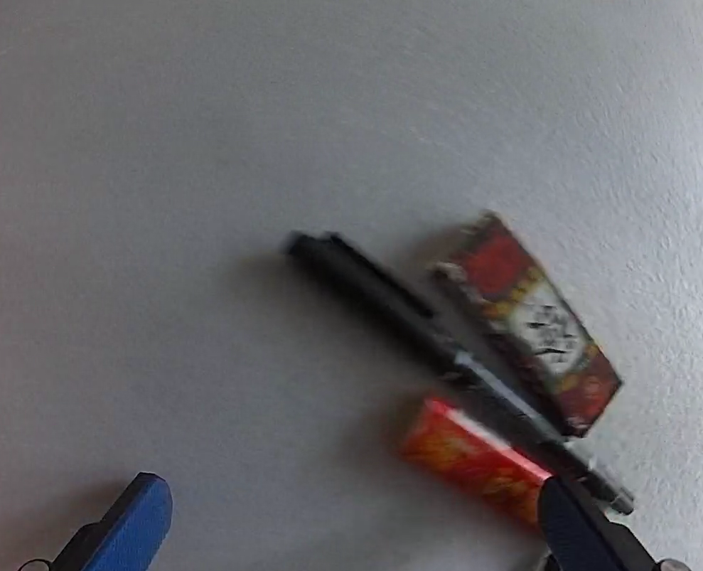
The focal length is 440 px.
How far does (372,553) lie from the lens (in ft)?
0.329

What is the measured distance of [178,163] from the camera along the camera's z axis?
10.7 centimetres

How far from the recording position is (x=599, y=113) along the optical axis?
129mm

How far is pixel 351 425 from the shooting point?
10.4 cm

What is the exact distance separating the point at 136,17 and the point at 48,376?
0.114 metres

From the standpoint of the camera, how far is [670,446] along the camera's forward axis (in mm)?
117

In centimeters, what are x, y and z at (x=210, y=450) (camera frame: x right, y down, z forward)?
(-3.5, 4.0, 9.9)

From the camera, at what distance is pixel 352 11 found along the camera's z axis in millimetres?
121

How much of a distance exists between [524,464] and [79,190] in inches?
5.58

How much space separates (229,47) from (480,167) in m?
0.081

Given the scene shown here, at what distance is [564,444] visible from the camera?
4.24 inches

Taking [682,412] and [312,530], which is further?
[682,412]

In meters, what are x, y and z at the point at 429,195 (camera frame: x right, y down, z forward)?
(0.021, -0.024, 0.115)

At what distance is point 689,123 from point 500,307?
0.140 m

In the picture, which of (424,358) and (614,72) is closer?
(424,358)

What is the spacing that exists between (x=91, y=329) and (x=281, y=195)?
0.060 meters

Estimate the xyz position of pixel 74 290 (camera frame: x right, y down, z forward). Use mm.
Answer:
(-73, -1, 99)

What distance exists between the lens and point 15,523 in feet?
0.285

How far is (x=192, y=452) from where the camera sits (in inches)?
3.87

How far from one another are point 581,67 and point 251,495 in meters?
0.177
